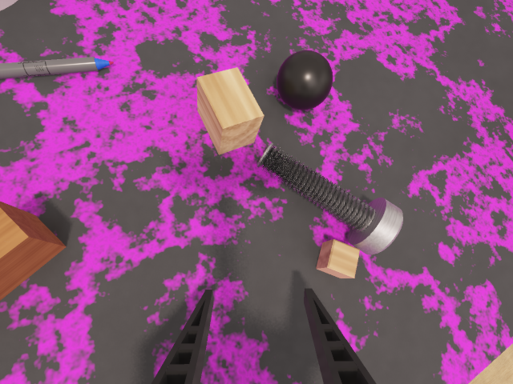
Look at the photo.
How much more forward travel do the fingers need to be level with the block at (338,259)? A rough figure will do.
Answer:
Looks like 2 cm.
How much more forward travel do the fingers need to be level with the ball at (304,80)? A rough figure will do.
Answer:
Looks like 8 cm.
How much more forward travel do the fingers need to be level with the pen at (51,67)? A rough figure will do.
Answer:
Looks like 8 cm.
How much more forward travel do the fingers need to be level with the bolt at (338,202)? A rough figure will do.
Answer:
Looks like 4 cm.
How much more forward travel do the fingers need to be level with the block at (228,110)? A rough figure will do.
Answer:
Looks like 5 cm.
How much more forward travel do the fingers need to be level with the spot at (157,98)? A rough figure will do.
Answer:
Looks like 9 cm.
